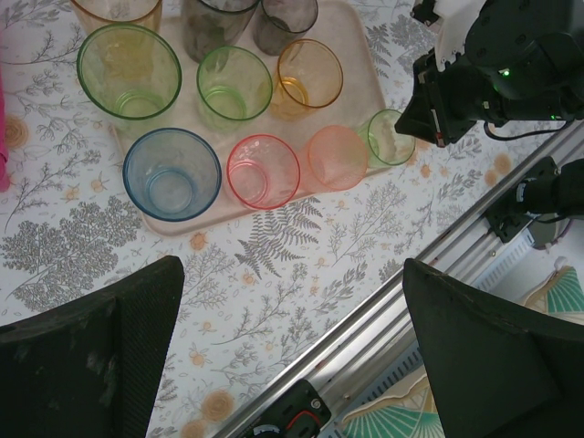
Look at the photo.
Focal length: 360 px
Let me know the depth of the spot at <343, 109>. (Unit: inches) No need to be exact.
~21 in
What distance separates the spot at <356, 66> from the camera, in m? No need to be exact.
~0.54 m
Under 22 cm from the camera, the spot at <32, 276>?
no
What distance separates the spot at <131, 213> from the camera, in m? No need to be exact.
~0.43 m
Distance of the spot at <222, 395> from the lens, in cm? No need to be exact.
~46 cm
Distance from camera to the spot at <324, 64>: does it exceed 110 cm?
no
